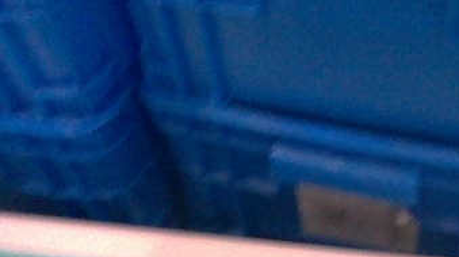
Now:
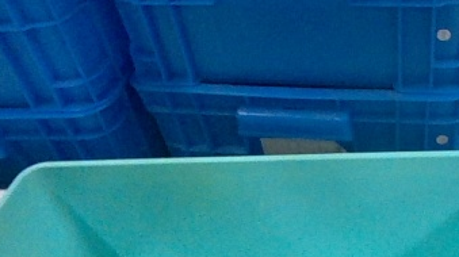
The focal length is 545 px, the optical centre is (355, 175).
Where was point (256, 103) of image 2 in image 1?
[297, 143]
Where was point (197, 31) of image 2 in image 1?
[231, 44]
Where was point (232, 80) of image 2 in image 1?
[270, 108]
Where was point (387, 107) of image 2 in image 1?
out of view
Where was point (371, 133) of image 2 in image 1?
[441, 197]
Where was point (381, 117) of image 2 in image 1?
[458, 182]
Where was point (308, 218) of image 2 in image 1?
out of view
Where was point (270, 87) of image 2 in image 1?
[318, 123]
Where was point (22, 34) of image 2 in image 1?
out of view
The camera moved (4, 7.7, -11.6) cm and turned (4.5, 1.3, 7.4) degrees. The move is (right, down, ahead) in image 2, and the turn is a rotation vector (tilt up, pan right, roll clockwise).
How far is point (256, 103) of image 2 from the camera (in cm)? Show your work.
Same point in image 1: (297, 143)
Lens distortion: small
With the camera's turn undone = (297, 143) rotated by (-4.5, -1.3, -7.4) degrees = (284, 194)
Shift in y = 194 - 103 = 91 px
Pixels from centre = 194 - 175 = 19 px
Depth = (focal length * move down - pixels from centre * move ahead) / shift = (545 * 7.7 - 19 * (-11.6)) / 91 = (4196.5 - (-220.4)) / 91 = 4416.9 / 91 = 48.5 cm
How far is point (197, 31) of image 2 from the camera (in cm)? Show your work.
Same point in image 1: (231, 44)
Lens distortion: small
With the camera's turn undone = (231, 44) rotated by (-4.5, -1.3, -7.4) degrees = (207, 105)
Shift in y = 105 - 31 = 74 px
Pixels from centre = 105 - 175 = -70 px
Depth = (focal length * move down - pixels from centre * move ahead) / shift = (545 * 7.7 - (-70) * (-11.6)) / 74 = (4196.5 - 812) / 74 = 3384.5 / 74 = 45.7 cm
